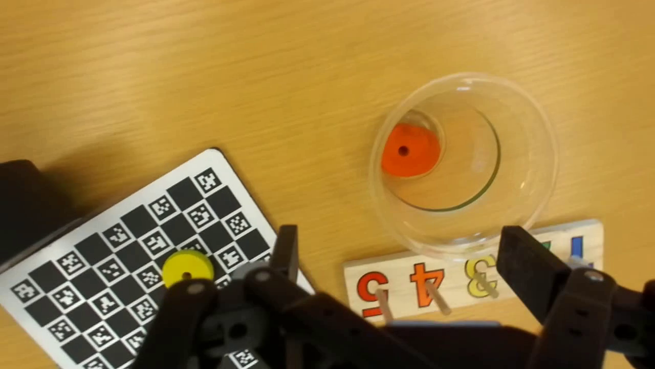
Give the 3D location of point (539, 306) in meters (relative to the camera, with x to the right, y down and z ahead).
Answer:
(0.073, 0.041, 0.130)

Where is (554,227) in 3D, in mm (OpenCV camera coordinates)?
(186, 34, 310)

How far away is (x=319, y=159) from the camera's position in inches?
11.38

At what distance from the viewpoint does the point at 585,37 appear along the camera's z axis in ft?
0.913

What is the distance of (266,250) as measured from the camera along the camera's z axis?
29.7cm

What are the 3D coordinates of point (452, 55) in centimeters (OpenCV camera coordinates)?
(9.0, -9.6, 27.6)

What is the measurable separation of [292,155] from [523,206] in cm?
19.4

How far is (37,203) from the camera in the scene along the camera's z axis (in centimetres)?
22.4

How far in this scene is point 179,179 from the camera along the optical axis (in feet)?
0.910

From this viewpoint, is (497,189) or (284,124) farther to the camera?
(497,189)

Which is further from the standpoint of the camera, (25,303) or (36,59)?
(25,303)

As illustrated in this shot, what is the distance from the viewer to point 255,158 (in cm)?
28.6

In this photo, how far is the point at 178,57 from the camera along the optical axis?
266 millimetres

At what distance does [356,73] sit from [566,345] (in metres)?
0.230

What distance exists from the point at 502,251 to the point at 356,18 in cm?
19.0

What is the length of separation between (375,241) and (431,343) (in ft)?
0.721

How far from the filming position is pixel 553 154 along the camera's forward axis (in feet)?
0.976

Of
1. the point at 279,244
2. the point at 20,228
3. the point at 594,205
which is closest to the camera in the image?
the point at 279,244

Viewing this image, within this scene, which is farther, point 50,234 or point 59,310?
point 59,310

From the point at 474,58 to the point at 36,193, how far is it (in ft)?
1.001

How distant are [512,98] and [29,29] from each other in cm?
34.7

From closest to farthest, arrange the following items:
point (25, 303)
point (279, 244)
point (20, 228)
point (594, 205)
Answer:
point (279, 244) → point (20, 228) → point (25, 303) → point (594, 205)

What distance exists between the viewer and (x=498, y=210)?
30.8cm
